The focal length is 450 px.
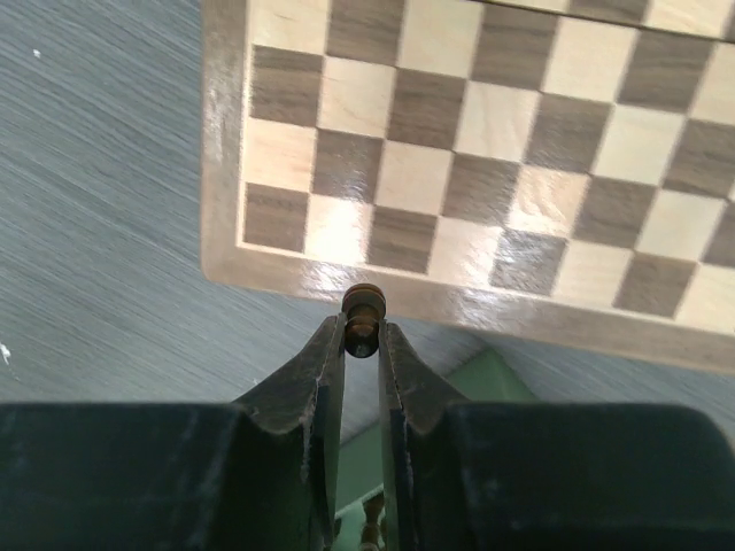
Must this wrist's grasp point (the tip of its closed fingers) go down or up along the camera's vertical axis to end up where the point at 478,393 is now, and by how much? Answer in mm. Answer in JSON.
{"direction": "down", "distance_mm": 48}

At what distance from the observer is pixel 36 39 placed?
21.9 cm

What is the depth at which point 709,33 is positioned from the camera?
0.173 metres

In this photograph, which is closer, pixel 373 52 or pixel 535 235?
pixel 373 52

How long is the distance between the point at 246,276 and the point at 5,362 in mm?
197

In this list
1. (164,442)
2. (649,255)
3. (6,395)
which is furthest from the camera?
(6,395)

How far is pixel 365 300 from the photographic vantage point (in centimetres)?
15.5

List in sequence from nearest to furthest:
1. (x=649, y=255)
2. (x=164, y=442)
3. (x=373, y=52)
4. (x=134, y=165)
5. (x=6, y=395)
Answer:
1. (x=164, y=442)
2. (x=373, y=52)
3. (x=649, y=255)
4. (x=134, y=165)
5. (x=6, y=395)

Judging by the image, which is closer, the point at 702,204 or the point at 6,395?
the point at 702,204

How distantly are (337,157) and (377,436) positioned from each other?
171mm

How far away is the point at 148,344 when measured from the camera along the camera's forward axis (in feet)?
0.911

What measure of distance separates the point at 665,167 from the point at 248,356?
0.238 m

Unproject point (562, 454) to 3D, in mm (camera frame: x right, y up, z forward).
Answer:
(14, -13, 32)

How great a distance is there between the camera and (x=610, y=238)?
0.674 ft

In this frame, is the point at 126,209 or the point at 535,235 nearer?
the point at 535,235

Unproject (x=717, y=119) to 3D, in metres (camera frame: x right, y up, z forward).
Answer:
(0.144, 0.064, 0.184)

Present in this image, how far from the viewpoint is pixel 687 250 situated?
0.671ft

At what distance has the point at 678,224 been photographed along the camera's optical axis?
200 mm

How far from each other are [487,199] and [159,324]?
204mm

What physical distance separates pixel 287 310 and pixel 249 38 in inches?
5.54

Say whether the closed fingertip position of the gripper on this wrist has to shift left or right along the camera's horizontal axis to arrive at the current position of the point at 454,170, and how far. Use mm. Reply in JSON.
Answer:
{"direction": "right", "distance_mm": 41}

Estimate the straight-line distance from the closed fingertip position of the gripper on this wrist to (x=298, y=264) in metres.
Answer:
0.084

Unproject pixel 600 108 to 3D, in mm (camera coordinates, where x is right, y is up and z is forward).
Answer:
(96, 69, 186)

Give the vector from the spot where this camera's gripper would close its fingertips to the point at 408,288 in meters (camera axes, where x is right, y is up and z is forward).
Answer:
(0.022, 0.011, 0.074)

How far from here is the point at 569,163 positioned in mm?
195

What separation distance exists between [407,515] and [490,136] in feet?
0.544

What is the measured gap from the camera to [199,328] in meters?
0.270
